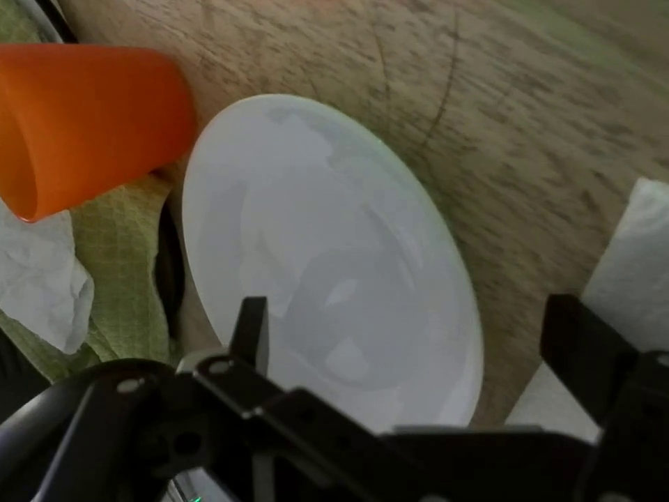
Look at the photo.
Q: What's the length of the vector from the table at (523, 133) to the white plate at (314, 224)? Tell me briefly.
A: roughly 9.0 centimeters
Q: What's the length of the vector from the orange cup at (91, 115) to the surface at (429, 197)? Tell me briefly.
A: roughly 14.1 centimeters
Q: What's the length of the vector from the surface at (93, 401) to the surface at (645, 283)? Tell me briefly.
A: roughly 14.1 centimeters
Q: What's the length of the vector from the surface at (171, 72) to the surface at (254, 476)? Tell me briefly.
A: roughly 20.3 centimeters
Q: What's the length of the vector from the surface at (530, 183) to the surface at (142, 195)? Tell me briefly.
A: roughly 20.4 centimeters
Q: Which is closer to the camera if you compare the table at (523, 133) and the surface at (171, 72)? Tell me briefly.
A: The table at (523, 133) is nearer.
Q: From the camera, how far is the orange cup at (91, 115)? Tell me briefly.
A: Depth: 20.6 centimeters.
